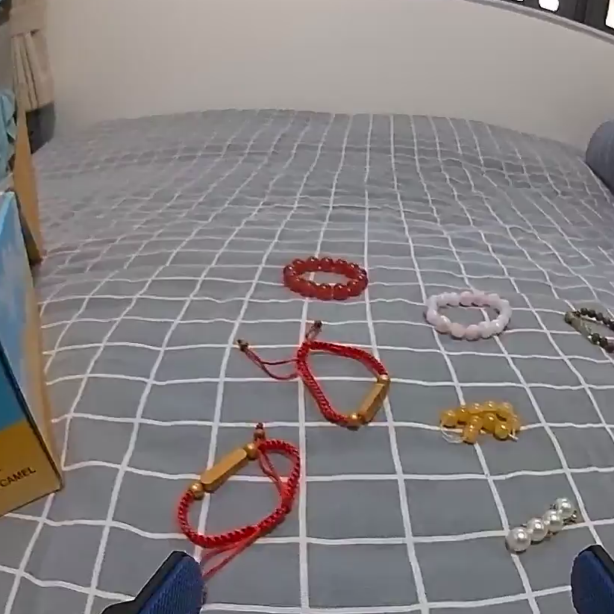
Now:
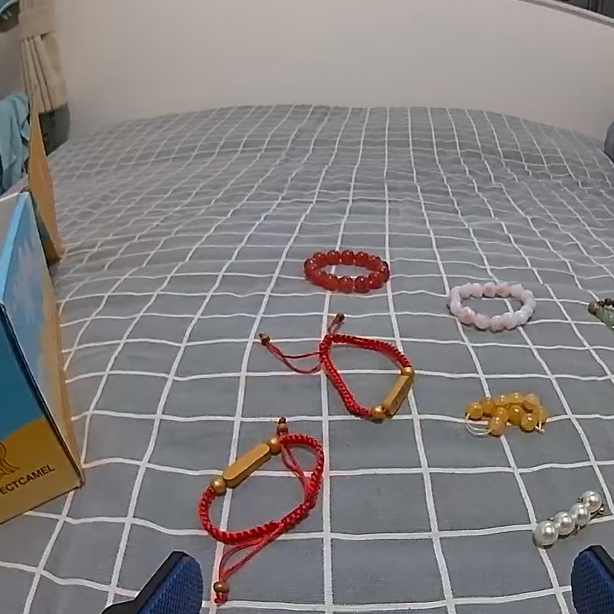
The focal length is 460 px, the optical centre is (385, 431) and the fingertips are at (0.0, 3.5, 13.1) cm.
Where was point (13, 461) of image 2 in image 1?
out of view
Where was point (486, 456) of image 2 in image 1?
[460, 463]
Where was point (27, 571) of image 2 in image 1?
[8, 573]
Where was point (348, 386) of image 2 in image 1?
[324, 393]
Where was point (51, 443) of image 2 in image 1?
[33, 445]
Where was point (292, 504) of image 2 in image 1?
[268, 509]
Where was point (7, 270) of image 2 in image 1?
out of view
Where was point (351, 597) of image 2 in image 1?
[327, 600]
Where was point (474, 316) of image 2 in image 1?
[450, 325]
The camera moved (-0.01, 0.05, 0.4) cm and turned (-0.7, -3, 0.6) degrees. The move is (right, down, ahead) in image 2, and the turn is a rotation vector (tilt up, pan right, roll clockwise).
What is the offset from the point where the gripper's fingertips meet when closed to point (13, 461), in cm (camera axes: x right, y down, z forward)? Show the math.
Match in image 1: out of view, so can't triangulate
Estimated depth ≈ 17.4 cm
Right of the camera ≈ -18.7 cm
Down from the camera ≈ 1.5 cm
Offset = (right, down, depth) - fingertips = (-18.7, 1.5, 17.4) - (0.0, 3.5, 13.1) = (-18.7, -2.0, 4.3) cm
Between the fingers? no
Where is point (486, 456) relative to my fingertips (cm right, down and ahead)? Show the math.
Match in image 1: (460, 463)
Lens distortion: small
Corrected for the turn = (460, 463) rotated by (0.7, 3, -0.6) degrees = (485, 457)
Disparity in x = 485 - 486 = -1 px, too small to triangulate
Estimated depth ≈ 24.4 cm
Right of the camera = (x - centre x) × depth / focal length = (486 - 385) × 24.4 / 460 = 5.4 cm
Down from the camera = (y - centre y) × depth / focal length = (456 - 431) × 24.4 / 460 = 1.3 cm
Offset = (right, down, depth) - fingertips = (5.4, 1.3, 24.4) - (0.0, 3.5, 13.1) = (5.4, -2.2, 11.3) cm
Between the fingers? no
